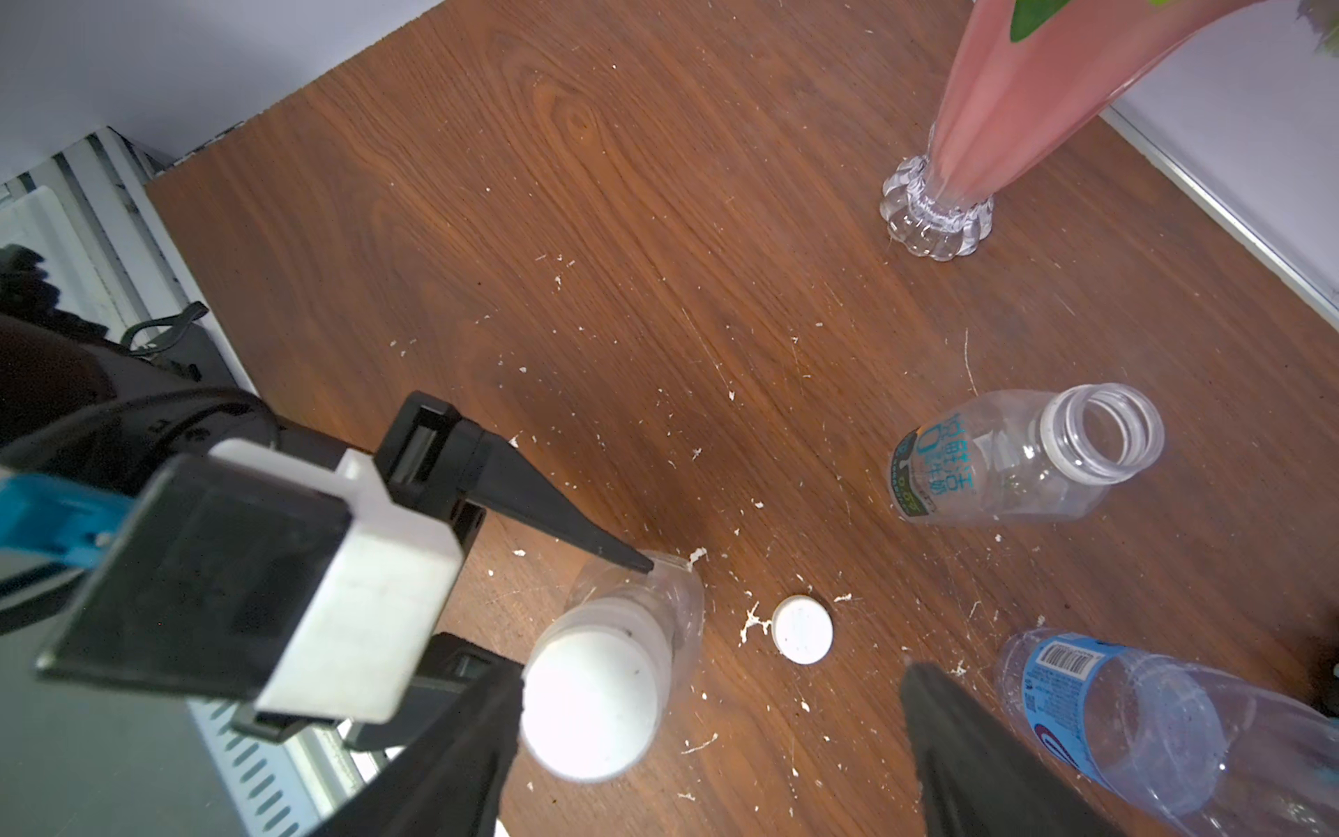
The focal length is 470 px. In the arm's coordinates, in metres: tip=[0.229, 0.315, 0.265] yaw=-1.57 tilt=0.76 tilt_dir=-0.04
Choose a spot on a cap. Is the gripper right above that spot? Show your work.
Cap: at (591, 695)
Going straight down, the gripper lands at: (679, 609)
Offset right in the image ~ -0.027 m
Offset up in the image ~ -0.009 m
Image right, in the arm's axes = (cos(yaw), sin(yaw)) = (cos(-1.57), sin(-1.57)) = (0.001, -1.000)
Image up, in the arm's axes = (-sin(yaw), cos(yaw)) = (1.000, 0.001)
Move = offset right * image right + offset up * image up = -0.027 * (0.001, -1.000) + (-0.009) * (1.000, 0.001) = (-0.009, 0.027) m
Target = tip + move = (0.229, 0.315) + (-0.009, 0.027) = (0.220, 0.342) m
Distance to move = sqrt((-0.009)**2 + 0.027**2) = 0.028 m
Lined up (within 0.02 m)? 0.028 >= 0.02, so no
